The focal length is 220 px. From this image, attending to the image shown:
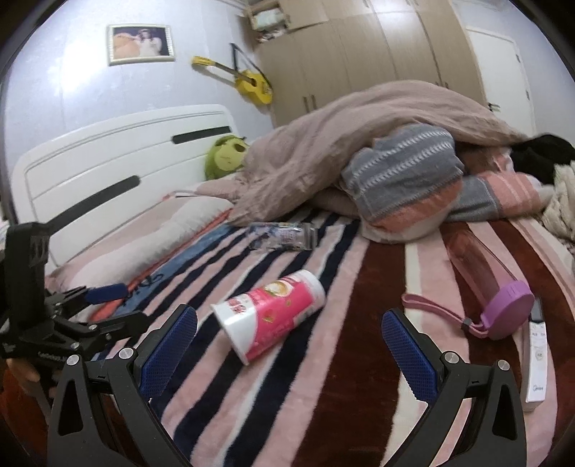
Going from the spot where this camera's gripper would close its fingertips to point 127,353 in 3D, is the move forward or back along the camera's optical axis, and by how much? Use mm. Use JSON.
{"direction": "back", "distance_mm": 68}

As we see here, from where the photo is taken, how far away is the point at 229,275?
41.8cm

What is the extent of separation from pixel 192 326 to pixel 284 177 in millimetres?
529

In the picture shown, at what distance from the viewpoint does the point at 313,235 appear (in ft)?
1.499

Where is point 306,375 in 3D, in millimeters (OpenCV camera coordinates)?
(21, 135, 201)

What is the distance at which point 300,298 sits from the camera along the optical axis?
0.816ft

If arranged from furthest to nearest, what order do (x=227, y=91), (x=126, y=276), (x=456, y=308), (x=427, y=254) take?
(x=227, y=91) → (x=126, y=276) → (x=427, y=254) → (x=456, y=308)

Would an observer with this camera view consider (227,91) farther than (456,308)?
Yes

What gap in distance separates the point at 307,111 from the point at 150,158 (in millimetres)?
1559

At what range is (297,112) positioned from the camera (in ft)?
6.192

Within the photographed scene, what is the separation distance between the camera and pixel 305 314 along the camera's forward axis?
0.831ft

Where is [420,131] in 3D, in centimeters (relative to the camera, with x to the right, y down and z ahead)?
(26.1, -22.2, 33.1)

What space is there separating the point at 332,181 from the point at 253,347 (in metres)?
0.452

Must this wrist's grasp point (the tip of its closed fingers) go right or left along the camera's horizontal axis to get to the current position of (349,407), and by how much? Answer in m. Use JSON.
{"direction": "right", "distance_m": 0.056}

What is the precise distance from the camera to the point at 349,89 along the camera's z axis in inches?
61.29

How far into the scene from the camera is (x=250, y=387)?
204mm

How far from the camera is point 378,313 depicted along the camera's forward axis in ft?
0.800

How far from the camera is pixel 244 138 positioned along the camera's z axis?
135.4cm

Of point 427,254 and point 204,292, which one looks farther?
point 204,292

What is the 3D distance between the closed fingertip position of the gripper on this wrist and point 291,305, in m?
0.117

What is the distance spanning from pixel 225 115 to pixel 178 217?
1080 mm

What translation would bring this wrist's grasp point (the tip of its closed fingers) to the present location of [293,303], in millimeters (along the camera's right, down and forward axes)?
(6, 29, 114)

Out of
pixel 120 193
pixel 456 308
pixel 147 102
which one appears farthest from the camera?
pixel 147 102

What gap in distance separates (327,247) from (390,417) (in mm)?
343

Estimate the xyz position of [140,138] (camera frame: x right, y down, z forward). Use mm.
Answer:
(-708, -516, 805)

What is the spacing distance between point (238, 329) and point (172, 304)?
9.08 inches

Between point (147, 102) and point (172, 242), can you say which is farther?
point (147, 102)
